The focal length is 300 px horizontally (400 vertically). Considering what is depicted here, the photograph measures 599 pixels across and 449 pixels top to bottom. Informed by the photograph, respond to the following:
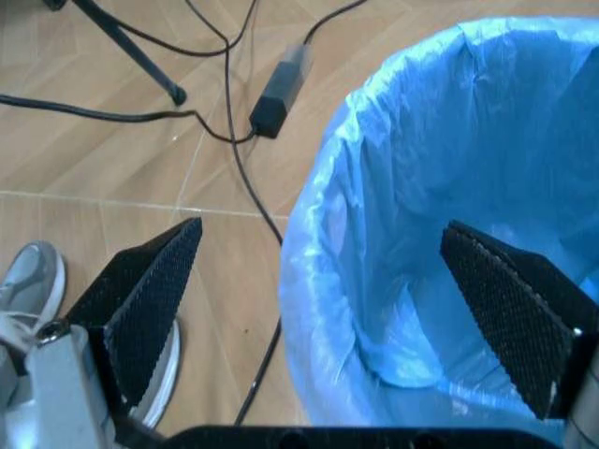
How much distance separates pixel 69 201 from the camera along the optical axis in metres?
0.641

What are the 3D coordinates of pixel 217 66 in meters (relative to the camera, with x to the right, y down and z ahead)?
(-0.186, -0.277, 0.699)

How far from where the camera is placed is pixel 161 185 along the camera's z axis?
58.7 centimetres

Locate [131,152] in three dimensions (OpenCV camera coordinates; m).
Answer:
(-0.363, -0.121, 0.655)

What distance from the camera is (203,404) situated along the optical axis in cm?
38.9

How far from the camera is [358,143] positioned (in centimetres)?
19.9

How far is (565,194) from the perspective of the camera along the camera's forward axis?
0.736 ft

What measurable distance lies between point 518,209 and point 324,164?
7.14 inches

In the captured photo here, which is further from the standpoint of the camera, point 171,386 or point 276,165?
point 276,165

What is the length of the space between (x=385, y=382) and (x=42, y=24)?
56.77 inches

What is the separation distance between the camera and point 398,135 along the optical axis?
0.722 feet

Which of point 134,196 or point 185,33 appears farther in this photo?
point 185,33

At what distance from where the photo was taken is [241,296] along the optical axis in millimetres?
441

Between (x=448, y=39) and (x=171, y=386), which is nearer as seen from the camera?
(x=448, y=39)

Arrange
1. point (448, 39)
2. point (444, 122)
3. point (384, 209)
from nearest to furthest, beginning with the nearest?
point (448, 39), point (444, 122), point (384, 209)

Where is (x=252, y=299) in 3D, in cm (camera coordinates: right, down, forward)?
(-6.6, 7.9, 43.6)

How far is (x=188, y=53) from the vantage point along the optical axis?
28.92 inches

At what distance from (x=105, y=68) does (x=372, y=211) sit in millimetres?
900

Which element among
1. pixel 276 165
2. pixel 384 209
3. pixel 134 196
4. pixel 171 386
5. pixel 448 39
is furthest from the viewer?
pixel 134 196

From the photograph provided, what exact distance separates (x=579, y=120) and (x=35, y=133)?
108.2 cm

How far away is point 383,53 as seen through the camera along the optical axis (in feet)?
1.875

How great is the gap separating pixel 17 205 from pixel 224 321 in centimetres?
60.4

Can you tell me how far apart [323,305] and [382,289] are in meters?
0.184
